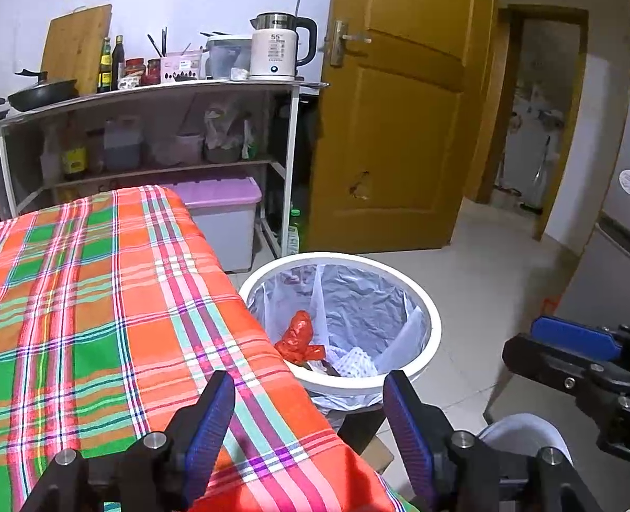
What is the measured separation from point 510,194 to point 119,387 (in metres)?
3.337

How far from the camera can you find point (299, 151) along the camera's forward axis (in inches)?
49.93

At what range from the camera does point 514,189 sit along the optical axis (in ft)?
9.155

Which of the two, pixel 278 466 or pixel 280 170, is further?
pixel 280 170

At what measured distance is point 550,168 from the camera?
9.046 ft

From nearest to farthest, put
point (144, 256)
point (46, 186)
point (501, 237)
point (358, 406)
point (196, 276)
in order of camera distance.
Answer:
1. point (358, 406)
2. point (196, 276)
3. point (144, 256)
4. point (46, 186)
5. point (501, 237)

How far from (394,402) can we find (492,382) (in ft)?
3.313

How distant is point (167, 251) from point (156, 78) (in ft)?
3.367

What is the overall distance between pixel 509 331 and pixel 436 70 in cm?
111.3

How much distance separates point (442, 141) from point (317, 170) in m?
0.608

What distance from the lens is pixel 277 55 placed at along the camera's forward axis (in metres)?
0.833

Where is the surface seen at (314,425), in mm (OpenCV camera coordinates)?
(0, 109, 188)

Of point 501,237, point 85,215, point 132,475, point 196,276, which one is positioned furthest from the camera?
point 501,237

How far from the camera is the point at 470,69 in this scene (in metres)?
1.159

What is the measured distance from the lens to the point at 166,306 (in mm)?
271

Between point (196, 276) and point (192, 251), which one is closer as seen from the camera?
point (196, 276)

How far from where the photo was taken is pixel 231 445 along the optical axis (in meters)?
0.165

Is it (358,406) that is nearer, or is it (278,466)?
(278,466)

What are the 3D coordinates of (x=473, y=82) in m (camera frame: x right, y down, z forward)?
(0.719, -0.821, 1.197)

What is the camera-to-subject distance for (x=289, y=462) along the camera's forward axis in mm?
161

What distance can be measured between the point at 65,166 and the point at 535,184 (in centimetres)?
391.5

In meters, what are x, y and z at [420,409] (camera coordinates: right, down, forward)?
(0.033, 0.046, 0.087)

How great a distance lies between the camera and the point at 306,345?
1.369 feet
